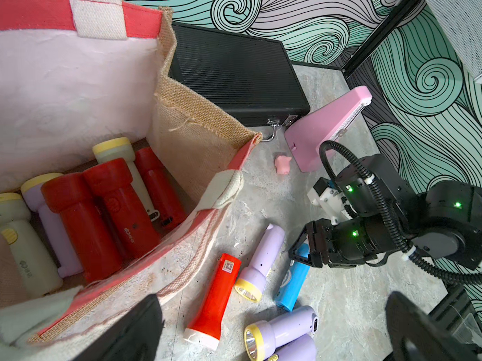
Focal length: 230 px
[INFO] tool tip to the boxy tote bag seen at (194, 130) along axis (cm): 16.6
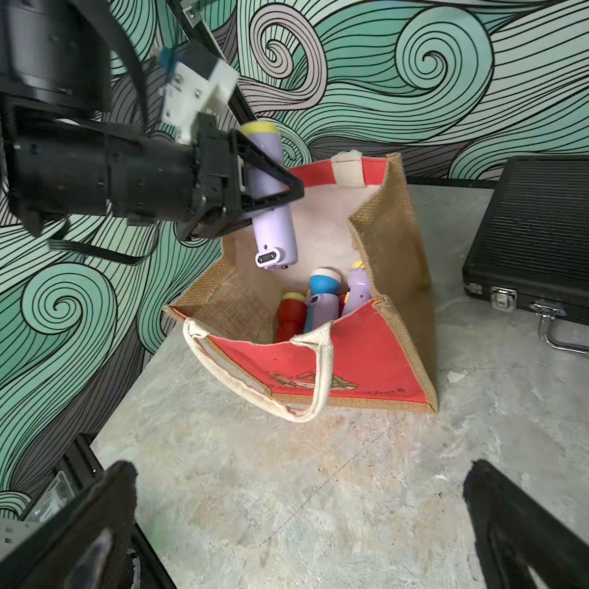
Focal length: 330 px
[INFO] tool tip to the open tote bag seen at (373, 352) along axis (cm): 19.3
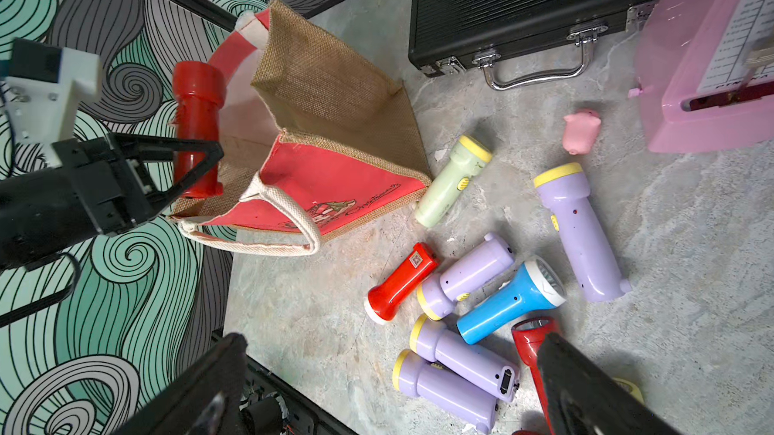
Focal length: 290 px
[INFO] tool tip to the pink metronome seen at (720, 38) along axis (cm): 13.0
